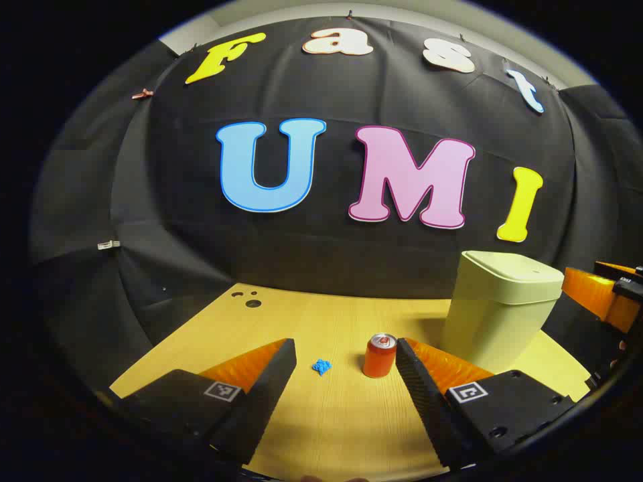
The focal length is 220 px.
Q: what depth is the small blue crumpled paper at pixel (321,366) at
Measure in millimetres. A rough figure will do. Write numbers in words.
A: Three hundred seventy-four millimetres
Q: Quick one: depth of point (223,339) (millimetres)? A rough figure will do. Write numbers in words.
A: Four hundred forty-three millimetres
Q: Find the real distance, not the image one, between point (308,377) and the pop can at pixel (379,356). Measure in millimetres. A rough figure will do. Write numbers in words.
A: One hundred fifty-four millimetres
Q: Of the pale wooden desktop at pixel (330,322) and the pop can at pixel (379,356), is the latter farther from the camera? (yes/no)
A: No
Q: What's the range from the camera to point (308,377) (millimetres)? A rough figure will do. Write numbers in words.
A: Three hundred forty-six millimetres
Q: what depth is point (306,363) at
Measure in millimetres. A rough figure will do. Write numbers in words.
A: Three hundred ninety-one millimetres
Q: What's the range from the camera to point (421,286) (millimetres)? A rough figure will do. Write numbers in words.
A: Six hundred fifty-seven millimetres
